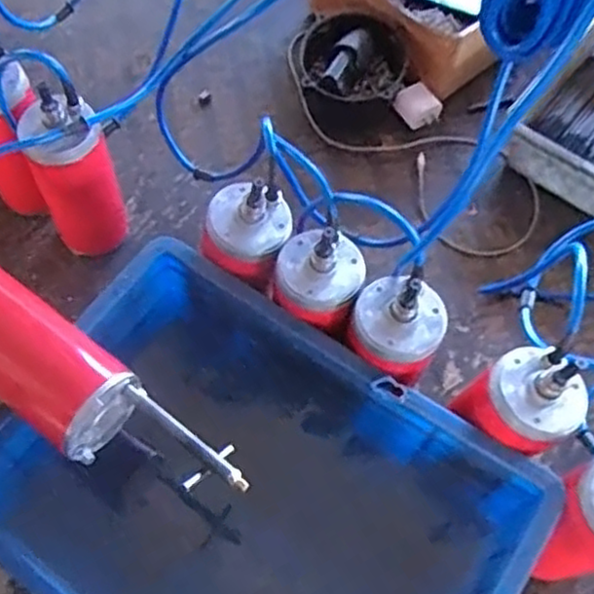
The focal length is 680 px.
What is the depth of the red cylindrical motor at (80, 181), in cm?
70.9
